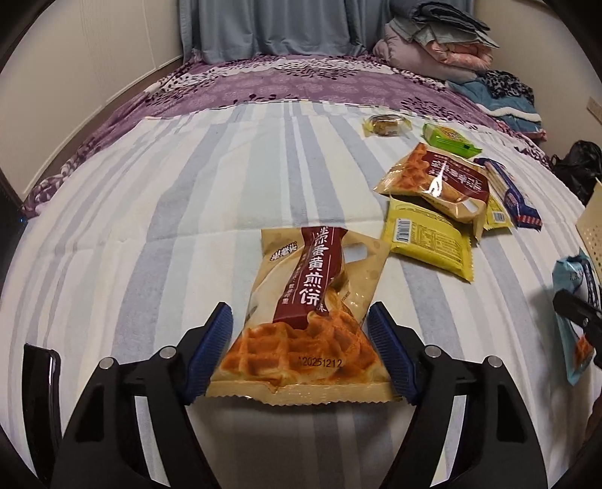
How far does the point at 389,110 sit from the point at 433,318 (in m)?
0.58

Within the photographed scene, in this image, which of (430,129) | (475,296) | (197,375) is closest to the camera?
(197,375)

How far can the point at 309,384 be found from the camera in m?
0.07

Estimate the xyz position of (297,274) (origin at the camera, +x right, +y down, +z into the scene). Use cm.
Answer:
(0.0, 1.3, 10.8)

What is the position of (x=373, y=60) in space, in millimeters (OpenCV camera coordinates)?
(408, -1005, 902)

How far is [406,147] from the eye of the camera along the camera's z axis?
0.828ft

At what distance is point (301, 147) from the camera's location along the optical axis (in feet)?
0.82

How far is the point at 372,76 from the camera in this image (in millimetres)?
744

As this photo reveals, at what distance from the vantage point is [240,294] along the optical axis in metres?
0.14

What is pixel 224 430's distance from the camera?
0.281 ft

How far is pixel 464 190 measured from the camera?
5.96 inches

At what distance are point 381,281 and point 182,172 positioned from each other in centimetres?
22.5

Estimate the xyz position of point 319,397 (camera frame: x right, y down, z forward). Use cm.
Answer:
(0.7, 5.0, 6.5)

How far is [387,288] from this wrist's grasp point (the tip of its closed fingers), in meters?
0.06

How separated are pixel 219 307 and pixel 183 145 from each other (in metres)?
0.28

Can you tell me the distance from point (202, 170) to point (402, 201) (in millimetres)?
198

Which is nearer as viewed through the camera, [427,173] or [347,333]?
[347,333]

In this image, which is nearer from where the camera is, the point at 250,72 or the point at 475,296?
the point at 475,296

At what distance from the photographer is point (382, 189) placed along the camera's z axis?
0.615ft

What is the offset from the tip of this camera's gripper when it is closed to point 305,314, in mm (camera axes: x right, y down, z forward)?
(3, -8, -40)

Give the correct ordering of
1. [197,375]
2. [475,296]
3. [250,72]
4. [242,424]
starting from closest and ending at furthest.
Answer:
[197,375]
[242,424]
[475,296]
[250,72]

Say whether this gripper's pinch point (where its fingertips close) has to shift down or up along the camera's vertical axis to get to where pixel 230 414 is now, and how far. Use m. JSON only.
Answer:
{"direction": "down", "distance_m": 0.051}

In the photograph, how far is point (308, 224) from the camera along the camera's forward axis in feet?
0.54

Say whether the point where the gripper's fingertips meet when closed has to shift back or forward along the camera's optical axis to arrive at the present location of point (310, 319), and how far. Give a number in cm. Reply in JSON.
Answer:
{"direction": "back", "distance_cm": 4.3}

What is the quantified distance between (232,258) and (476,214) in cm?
18.5

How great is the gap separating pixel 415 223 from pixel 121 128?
816 mm

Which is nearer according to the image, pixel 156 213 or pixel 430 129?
pixel 156 213
